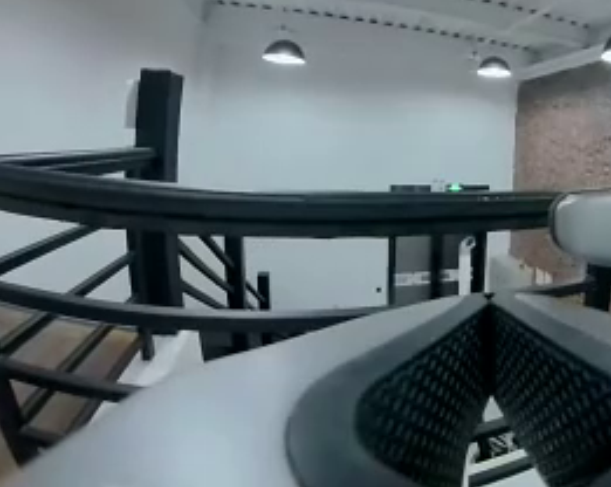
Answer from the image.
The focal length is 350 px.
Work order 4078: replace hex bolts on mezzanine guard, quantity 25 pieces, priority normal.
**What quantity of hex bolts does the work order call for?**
25 pieces

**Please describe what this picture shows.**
A wide-angle view from a gripper with dark textured fingers looks past black metal railings into a white-walled room with dome-shaped hanging lamps and a brick wall on the right.

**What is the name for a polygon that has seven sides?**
Heptagon

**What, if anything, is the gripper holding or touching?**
Nothing that can be seen

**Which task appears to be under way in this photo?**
No clear task is visible; the empty gripper is just facing some dark railings.

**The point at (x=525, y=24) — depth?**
~3.33 m

